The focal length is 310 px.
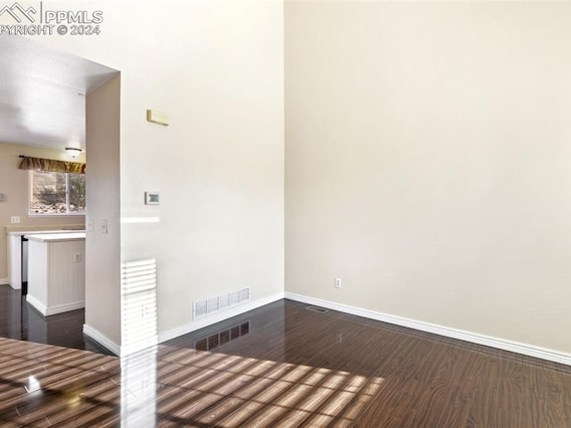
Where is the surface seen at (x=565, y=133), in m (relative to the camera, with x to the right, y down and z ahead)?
(2.43, -0.70, 2.57)

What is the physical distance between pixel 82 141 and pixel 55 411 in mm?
4959

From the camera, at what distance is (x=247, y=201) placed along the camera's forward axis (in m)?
4.04

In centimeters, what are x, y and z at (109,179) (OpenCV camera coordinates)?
(-163, -32, 293)

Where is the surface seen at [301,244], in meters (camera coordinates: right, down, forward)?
(0.23, 0.44, 4.42)

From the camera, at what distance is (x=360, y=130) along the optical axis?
3783mm

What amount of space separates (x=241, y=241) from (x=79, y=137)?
3.58 m

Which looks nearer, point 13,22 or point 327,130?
point 13,22

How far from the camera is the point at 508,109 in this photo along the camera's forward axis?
281 cm

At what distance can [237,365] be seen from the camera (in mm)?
2646

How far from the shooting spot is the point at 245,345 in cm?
304

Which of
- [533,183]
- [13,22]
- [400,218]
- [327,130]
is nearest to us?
[13,22]

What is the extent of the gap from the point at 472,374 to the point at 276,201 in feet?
9.92

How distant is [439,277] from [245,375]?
86.5 inches

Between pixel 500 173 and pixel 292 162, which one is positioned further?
pixel 292 162

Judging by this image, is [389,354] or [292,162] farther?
[292,162]

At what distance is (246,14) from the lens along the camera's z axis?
393 cm

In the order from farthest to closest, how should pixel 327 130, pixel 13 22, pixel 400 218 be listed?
pixel 327 130 → pixel 400 218 → pixel 13 22

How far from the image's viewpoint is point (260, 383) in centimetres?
236

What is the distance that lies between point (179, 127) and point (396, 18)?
2.74 metres

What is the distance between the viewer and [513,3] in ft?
9.08

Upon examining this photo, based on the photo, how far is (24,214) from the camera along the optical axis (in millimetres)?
5766

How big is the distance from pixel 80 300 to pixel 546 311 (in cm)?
522
